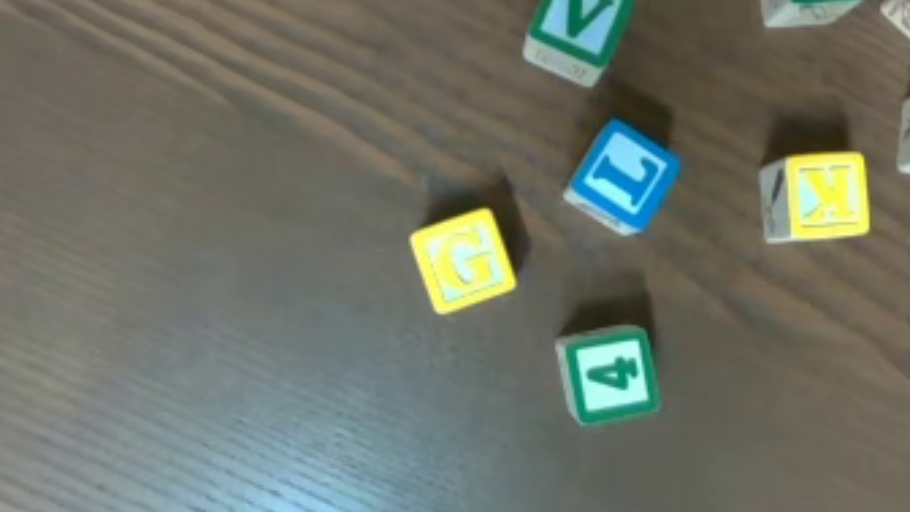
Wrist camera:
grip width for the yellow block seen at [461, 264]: 30 millimeters.
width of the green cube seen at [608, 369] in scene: 32 millimeters.
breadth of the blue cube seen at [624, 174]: 32 millimeters.
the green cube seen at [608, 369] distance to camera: 314 millimeters.
